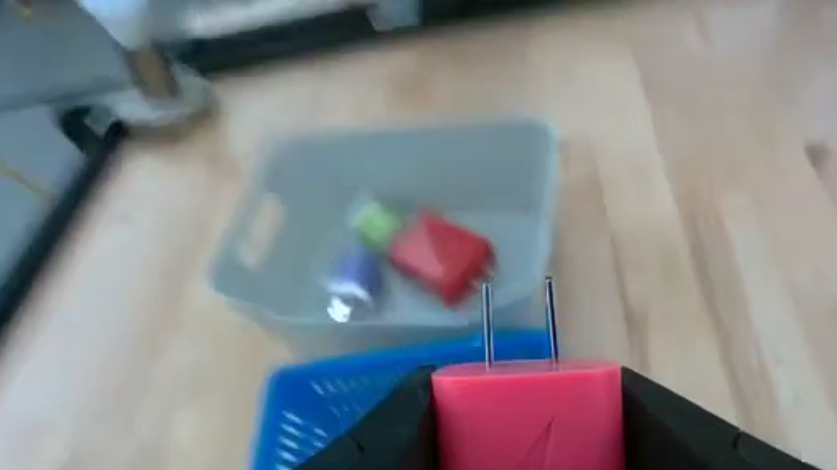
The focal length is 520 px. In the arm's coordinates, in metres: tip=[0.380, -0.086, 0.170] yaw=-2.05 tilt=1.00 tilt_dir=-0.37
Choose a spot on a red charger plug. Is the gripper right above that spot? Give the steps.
Red charger plug: pixel (528, 457)
Spot straight below the gripper: (520, 385)
Error right in the image ~ 0.001 m
Error up in the image ~ -0.022 m
Image right, in the arm's axes = (cos(yaw), sin(yaw)) = (cos(-2.05), sin(-2.05)) = (-0.461, -0.887)
Image up, in the arm's axes = (-sin(yaw), cos(yaw)) = (0.887, -0.461)
Move = error right * image right + error up * image up = 0.001 * (-0.461, -0.887) + (-0.022) * (0.887, -0.461) = (-0.020, 0.009) m
Goal = tip + move = (0.380, -0.086) + (-0.020, 0.009) = (0.360, -0.077) m
Length of the move = sqrt((-0.020)**2 + 0.009**2) = 0.022 m
Lined up (within 0.02 m)? 0.022 >= 0.02, so no
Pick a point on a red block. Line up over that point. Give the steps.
Red block: pixel (441, 254)
Spot straight below the gripper: (520, 385)
Error right in the image ~ -0.056 m
Error up in the image ~ 0.168 m
Image right, in the arm's axes = (cos(yaw), sin(yaw)) = (cos(-2.05), sin(-2.05)) = (-0.461, -0.887)
Image up, in the arm's axes = (-sin(yaw), cos(yaw)) = (0.887, -0.461)
Move = error right * image right + error up * image up = -0.056 * (-0.461, -0.887) + 0.168 * (0.887, -0.461) = (0.175, -0.028) m
Goal = tip + move = (0.380, -0.086) + (0.175, -0.028) = (0.555, -0.114) m
Length of the move = sqrt(0.175**2 + (-0.028)**2) = 0.177 m
Lined up to begin with (within 0.02 m)? 0.177 >= 0.02, so no
